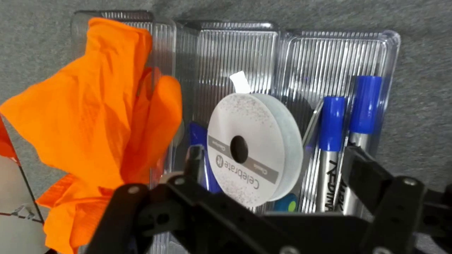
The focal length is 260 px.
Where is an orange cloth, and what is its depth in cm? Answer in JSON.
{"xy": [99, 131], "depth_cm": 14.5}
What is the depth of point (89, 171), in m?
0.14
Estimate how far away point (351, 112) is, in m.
0.21
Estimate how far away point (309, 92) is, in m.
0.23
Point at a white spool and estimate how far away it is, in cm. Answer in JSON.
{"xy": [251, 116], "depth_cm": 16.9}
